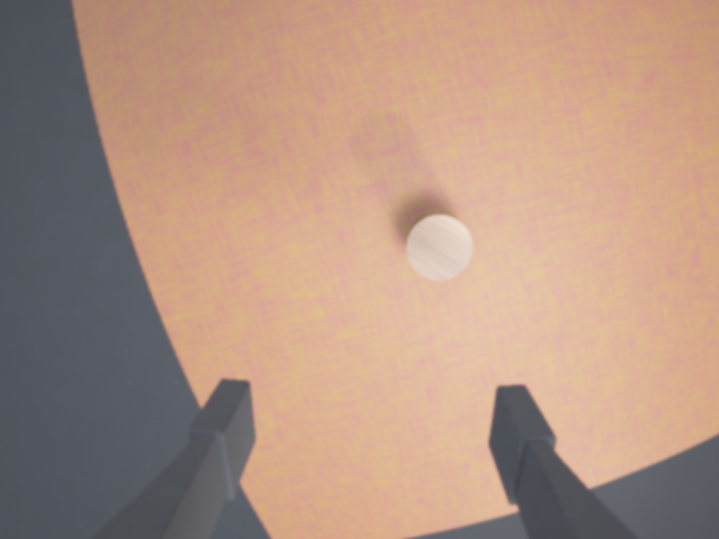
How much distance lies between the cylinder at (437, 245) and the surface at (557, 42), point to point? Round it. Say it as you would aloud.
fifteen centimetres
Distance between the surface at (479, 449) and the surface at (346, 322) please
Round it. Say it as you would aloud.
fourteen centimetres
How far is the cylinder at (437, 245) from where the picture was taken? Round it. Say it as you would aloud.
twenty-six centimetres
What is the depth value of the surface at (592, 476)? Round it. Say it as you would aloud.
thirty-three centimetres
